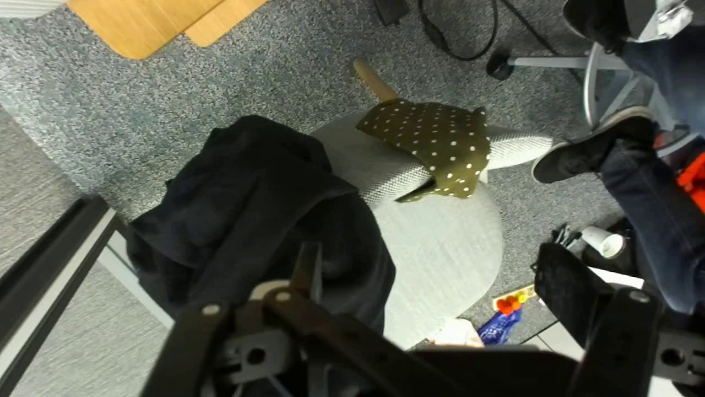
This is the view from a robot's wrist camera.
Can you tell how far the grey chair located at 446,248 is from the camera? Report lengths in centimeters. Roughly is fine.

78 cm, roughly.

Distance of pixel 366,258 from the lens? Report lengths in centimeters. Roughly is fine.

Close to 29 cm.

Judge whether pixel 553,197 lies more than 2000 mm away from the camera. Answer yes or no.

No

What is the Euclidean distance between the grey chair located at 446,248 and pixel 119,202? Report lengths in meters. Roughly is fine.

approx 0.86 m

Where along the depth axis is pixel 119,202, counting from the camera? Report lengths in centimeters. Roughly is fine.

Maybe 108 cm.

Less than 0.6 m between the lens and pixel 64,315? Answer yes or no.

No

